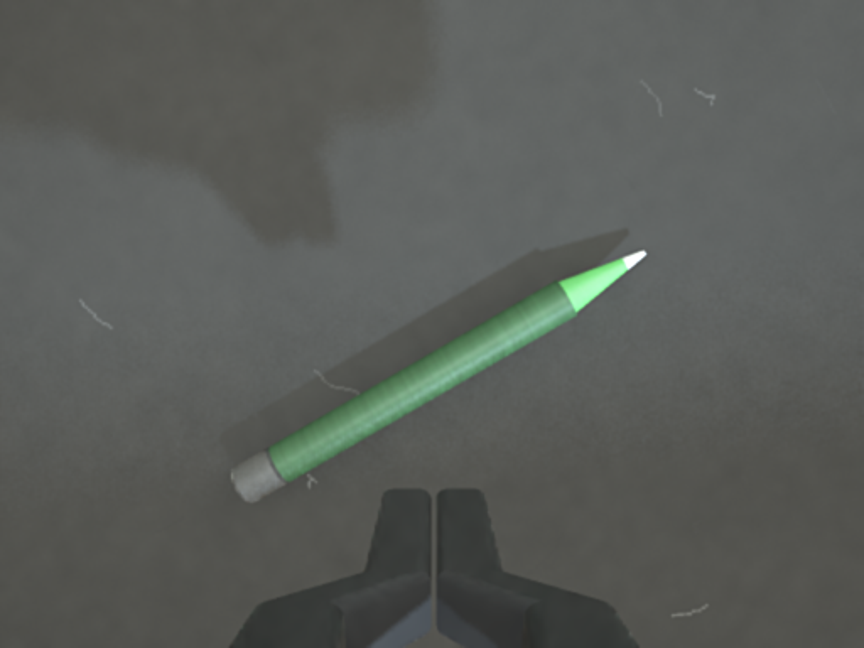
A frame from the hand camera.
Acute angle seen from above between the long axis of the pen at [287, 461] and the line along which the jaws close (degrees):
30 deg
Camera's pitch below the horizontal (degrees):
84 deg
